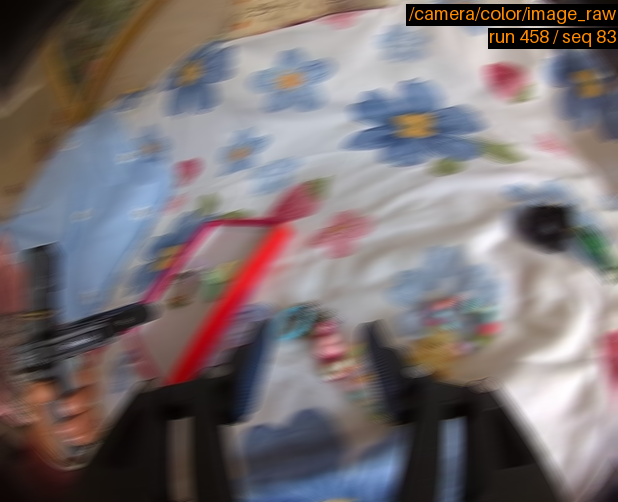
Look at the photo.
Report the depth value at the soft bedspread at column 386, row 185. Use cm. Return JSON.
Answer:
{"value_cm": 32}
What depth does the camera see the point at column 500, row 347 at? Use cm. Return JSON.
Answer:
{"value_cm": 14}
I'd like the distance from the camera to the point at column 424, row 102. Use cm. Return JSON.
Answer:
{"value_cm": 38}
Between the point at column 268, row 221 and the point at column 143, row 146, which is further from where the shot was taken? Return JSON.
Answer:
{"value": "point at column 143, row 146"}
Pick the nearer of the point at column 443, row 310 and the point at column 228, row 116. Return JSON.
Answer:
{"value": "point at column 443, row 310"}
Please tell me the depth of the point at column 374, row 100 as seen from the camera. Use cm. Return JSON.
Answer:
{"value_cm": 42}
